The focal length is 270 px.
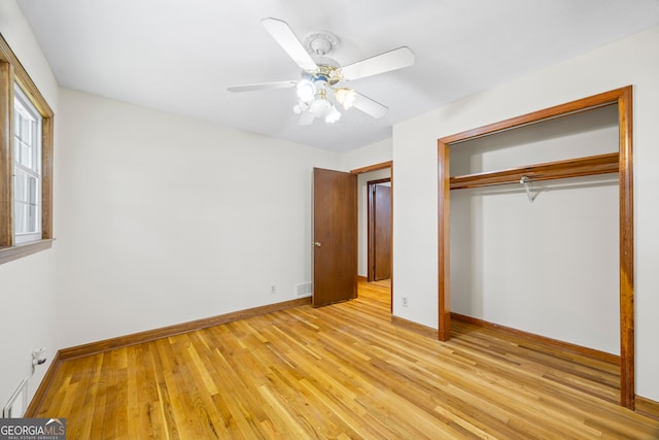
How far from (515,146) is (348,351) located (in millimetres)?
2747

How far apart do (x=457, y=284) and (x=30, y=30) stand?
4353mm

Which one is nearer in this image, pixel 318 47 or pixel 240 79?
pixel 318 47

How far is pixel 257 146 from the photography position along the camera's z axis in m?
3.62

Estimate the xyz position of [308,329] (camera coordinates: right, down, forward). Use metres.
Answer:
(-0.25, 1.27, 3.09)

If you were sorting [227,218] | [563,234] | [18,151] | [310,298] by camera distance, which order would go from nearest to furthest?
1. [18,151]
2. [563,234]
3. [227,218]
4. [310,298]

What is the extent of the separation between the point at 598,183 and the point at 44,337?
4.71m

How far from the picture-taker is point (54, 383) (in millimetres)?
2020

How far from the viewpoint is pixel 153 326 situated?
2.81 metres

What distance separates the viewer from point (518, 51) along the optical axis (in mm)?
1900

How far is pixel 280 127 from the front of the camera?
3359mm

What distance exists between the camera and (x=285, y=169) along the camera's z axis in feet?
12.8

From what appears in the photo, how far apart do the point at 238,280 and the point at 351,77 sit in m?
2.75

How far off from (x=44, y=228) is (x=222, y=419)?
1.97 metres

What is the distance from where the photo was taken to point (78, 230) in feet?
8.06

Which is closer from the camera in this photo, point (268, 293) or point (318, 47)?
point (318, 47)

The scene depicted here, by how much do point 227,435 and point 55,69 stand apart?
296 centimetres

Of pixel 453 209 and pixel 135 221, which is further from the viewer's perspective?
pixel 453 209

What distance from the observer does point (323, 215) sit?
4.05 metres

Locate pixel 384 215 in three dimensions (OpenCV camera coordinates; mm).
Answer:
(1194, -89, 5777)

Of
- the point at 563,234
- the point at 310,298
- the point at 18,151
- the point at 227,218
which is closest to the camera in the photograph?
the point at 18,151

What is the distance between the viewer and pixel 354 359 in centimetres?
240

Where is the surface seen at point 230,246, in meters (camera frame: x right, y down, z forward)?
(-1.26, 0.34, 3.37)
